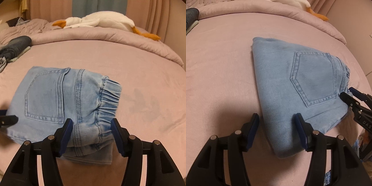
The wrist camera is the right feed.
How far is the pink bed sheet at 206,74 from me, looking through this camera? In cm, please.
11.5 cm
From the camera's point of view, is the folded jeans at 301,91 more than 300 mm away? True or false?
false
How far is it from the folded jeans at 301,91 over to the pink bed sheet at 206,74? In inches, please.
6.5 in
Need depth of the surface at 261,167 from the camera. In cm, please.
8.5 cm
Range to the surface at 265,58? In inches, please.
5.0 in
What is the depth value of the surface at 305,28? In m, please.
0.360 m
